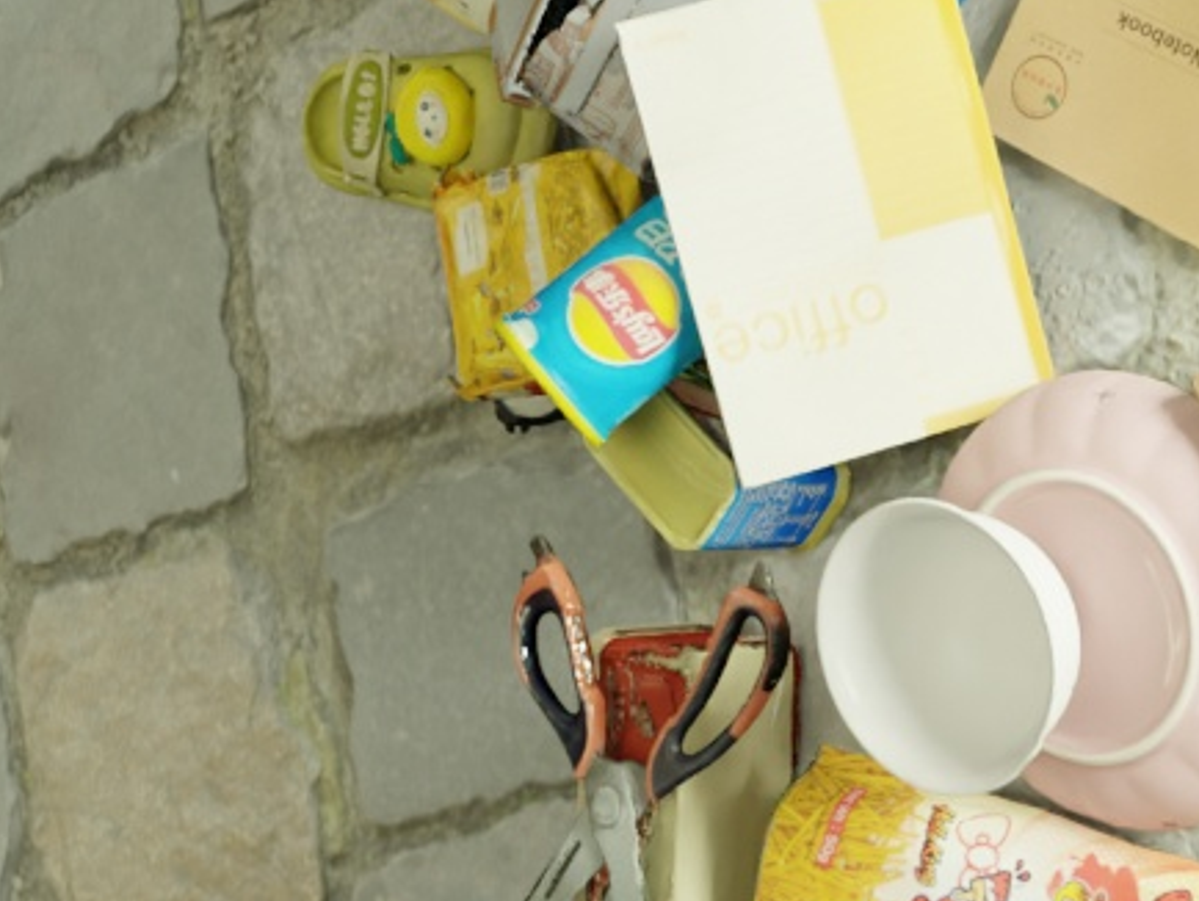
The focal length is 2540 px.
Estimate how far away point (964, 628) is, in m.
0.98
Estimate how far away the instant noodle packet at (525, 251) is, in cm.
123.3
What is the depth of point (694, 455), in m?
1.14
